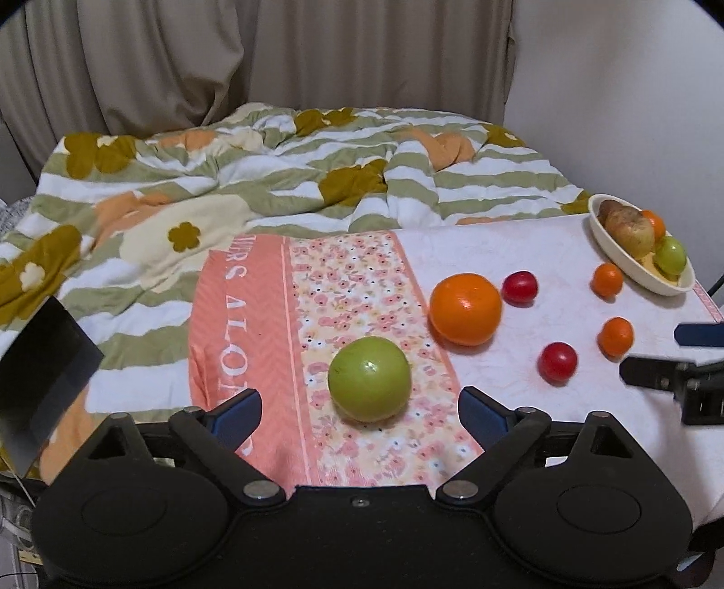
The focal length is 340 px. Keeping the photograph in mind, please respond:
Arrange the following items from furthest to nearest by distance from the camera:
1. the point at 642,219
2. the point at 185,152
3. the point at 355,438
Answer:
the point at 185,152 → the point at 642,219 → the point at 355,438

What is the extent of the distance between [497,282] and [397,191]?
39.7 centimetres

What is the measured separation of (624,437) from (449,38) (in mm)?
1562

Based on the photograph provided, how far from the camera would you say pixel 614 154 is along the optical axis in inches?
29.78

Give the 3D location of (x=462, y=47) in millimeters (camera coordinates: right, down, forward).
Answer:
(434, -1147, 1058)

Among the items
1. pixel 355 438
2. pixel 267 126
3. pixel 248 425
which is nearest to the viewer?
pixel 248 425

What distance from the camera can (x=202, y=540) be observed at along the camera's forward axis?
4.3 centimetres

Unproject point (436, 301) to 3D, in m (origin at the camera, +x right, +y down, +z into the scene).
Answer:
(0.055, -0.010, 0.244)

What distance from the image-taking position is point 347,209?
67.2cm

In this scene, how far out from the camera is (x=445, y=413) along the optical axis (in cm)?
22.1

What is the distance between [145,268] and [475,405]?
2.045ft

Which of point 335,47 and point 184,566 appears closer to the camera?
point 184,566

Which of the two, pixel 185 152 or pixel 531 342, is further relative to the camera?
pixel 185 152

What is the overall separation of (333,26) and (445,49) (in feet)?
1.61

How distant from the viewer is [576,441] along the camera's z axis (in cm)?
7.4

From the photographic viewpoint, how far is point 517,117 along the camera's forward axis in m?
1.14

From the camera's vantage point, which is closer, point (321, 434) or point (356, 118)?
point (321, 434)

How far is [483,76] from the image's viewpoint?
45.09 inches

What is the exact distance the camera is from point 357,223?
1.938 ft

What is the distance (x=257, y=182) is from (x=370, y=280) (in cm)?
57.5

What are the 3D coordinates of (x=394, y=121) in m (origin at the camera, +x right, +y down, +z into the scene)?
(0.110, -0.644, 0.988)

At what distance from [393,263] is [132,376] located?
1.377 ft

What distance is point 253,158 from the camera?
29.45 inches
